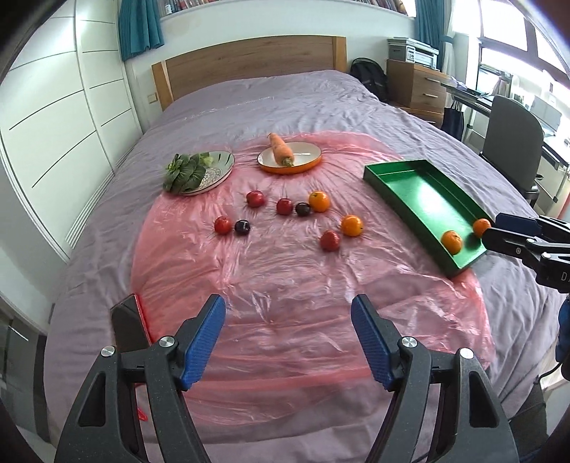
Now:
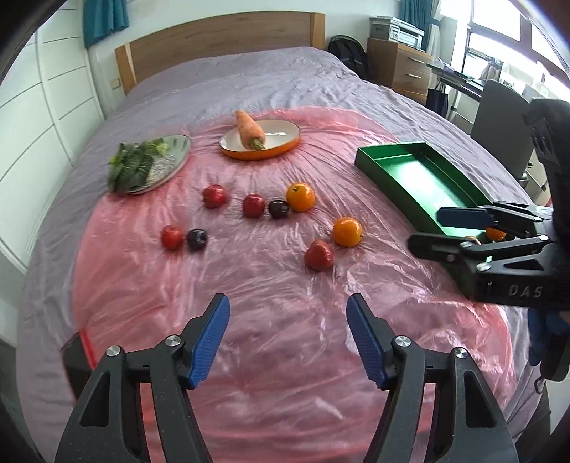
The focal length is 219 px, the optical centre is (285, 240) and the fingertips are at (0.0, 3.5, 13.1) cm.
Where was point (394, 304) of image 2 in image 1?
[382, 273]
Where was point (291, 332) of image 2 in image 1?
[306, 287]
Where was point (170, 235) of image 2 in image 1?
[223, 223]
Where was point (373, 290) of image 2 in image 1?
[367, 264]
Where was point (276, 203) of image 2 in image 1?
[301, 205]
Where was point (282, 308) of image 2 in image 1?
[302, 272]
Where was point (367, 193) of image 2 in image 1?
[370, 200]
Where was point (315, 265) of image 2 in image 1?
[327, 247]
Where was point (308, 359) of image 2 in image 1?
[317, 305]
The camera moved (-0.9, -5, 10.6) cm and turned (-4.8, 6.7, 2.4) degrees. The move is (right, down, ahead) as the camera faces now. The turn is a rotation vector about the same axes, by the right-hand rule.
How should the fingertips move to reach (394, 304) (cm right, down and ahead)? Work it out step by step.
In image 1: (382, 273)
Lens distortion: too large to triangulate
Depth ≈ 21.3 cm
Right of the camera ≈ 12.0 cm
Down from the camera ≈ 7.0 cm
Offset = (right, down, depth) − fingertips = (12.0, 7.0, 21.3) − (0.0, 3.5, 13.1) = (12.0, 3.5, 8.2) cm
Between the fingers? no
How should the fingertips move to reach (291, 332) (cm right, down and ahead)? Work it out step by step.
In image 1: (306, 287)
Lens distortion: too large to triangulate
Depth ≈ 20.2 cm
Right of the camera ≈ 0.5 cm
Down from the camera ≈ 9.1 cm
Offset = (right, down, depth) − fingertips = (0.5, 9.1, 20.2) − (0.0, 3.5, 13.1) = (0.5, 5.6, 7.1) cm
Between the fingers? no
